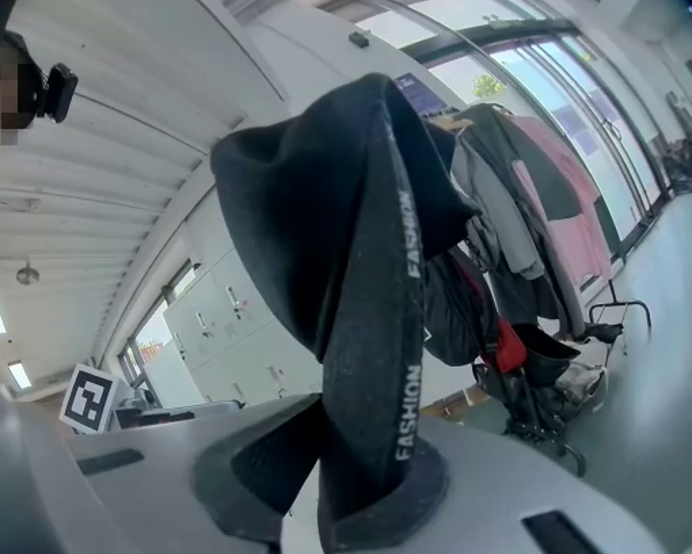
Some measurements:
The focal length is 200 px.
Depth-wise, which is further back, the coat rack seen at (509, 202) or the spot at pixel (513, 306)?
The spot at pixel (513, 306).
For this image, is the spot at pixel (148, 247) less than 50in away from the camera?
Nope.
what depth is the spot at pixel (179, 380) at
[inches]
79.9in.
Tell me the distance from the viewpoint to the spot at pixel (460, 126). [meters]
0.592m.
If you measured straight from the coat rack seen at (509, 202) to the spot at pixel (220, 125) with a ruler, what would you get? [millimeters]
1869mm.
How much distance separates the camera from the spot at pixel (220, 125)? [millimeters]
1244mm.
